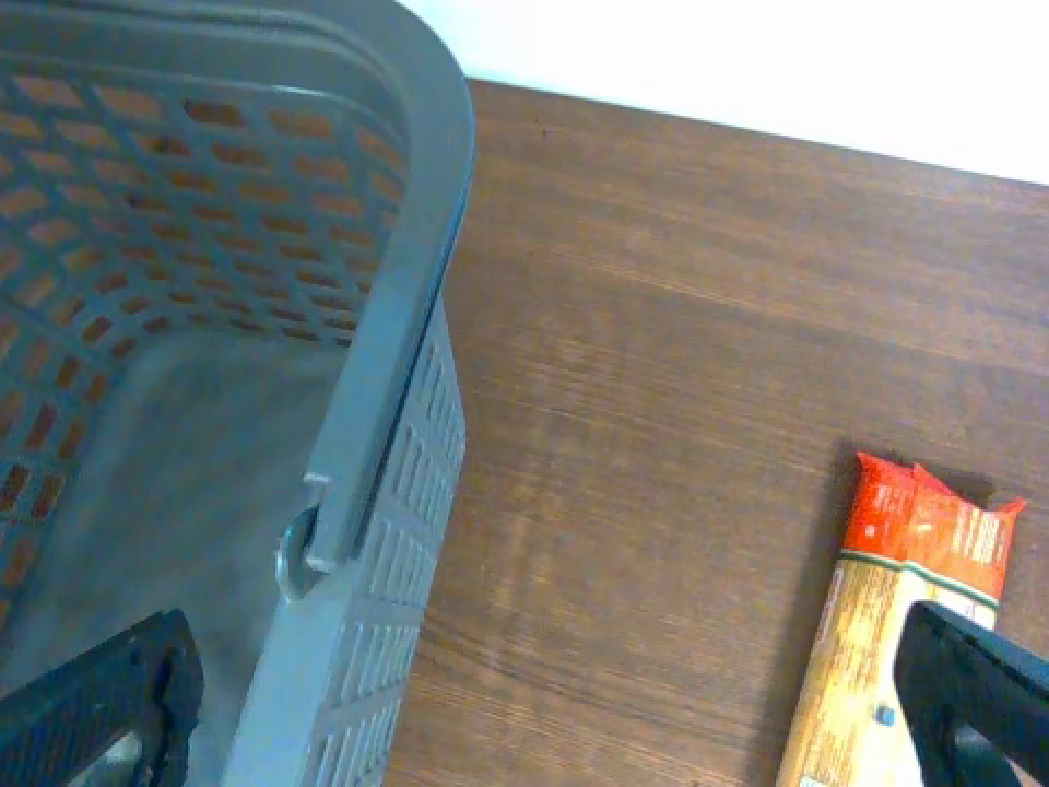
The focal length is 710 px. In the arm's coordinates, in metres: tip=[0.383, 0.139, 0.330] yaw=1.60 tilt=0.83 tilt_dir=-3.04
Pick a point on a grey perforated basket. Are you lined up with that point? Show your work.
Grey perforated basket: pixel (160, 175)
Where the gripper would land, going straight down: (593, 668)
Offset right in the image ≈ -0.189 m
Offset up in the image ≈ 0.203 m
Image right, in the arm's axes = (cos(yaw), sin(yaw)) = (cos(1.60), sin(1.60)) = (-0.029, 1.000)
Image up, in the arm's axes = (-sin(yaw), cos(yaw)) = (-1.000, -0.029)
Move = offset right * image right + offset up * image up = -0.189 * (-0.029, 1.000) + 0.203 * (-1.000, -0.029) = (-0.198, -0.195) m
Target = tip + move = (0.383, 0.139) + (-0.198, -0.195) = (0.185, -0.056) m
Length of the move = sqrt((-0.198)^2 + (-0.195)^2) = 0.278 m
Lined up (within 0.02 m)? 0.278 >= 0.02, so no
